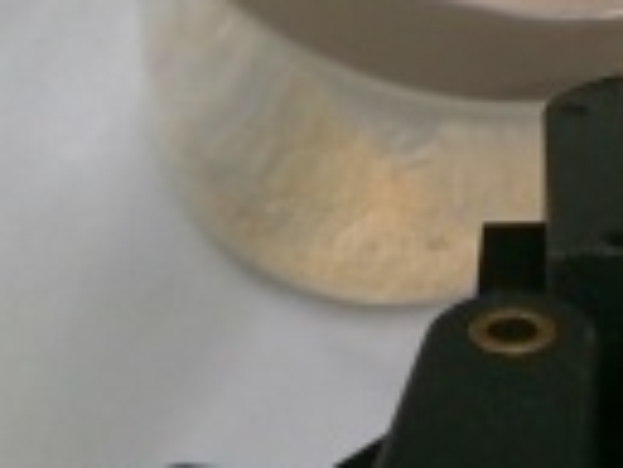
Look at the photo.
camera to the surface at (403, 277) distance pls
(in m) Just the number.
0.178
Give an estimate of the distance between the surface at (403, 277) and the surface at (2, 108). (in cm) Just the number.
7.2
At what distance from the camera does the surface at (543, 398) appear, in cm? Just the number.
6.6
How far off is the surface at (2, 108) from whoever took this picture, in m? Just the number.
0.187
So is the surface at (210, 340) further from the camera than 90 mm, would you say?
Yes
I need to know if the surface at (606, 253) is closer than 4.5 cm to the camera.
No
